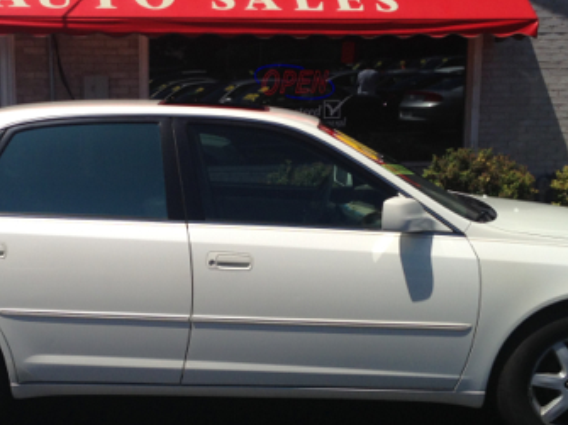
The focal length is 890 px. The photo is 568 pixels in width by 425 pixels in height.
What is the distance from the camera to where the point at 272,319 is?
4017mm

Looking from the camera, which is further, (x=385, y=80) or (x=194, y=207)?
(x=385, y=80)

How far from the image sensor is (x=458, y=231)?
13.7 ft

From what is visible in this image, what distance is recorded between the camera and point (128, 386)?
410cm

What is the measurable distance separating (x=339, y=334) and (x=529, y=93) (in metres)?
7.59

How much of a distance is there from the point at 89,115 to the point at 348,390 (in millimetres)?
1791

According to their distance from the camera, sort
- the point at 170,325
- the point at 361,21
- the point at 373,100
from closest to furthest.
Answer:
the point at 170,325, the point at 361,21, the point at 373,100

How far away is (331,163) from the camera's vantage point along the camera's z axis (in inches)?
168

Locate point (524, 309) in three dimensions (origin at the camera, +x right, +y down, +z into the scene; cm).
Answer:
(107, 43, 411)

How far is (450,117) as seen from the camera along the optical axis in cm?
1084

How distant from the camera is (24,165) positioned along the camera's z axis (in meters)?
4.10

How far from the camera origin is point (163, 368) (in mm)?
4055

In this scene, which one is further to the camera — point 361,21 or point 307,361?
point 361,21

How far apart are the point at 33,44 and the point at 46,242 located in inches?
246

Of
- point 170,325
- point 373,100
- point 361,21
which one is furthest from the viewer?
point 373,100

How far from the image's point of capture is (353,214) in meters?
4.23

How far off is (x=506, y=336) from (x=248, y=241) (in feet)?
4.09

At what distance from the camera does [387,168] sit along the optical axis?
4.32 meters

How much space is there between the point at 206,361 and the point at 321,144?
3.79ft

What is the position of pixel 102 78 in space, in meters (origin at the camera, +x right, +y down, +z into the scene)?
(-2.04, -1.51, 9.85)

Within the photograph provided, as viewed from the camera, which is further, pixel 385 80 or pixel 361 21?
pixel 385 80

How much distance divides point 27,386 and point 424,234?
1972mm

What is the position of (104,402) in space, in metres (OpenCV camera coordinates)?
(-1.00, 1.06, 4.88)
